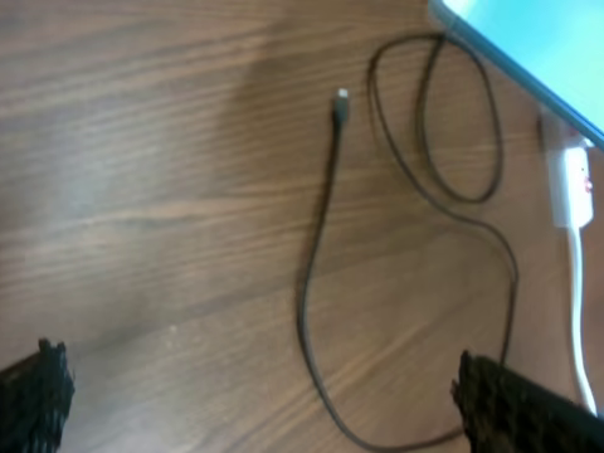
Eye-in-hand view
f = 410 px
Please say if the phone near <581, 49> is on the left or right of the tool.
right

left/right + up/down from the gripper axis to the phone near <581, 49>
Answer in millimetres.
right 121 mm, up 65 mm

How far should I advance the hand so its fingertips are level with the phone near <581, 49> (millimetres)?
about 98 mm

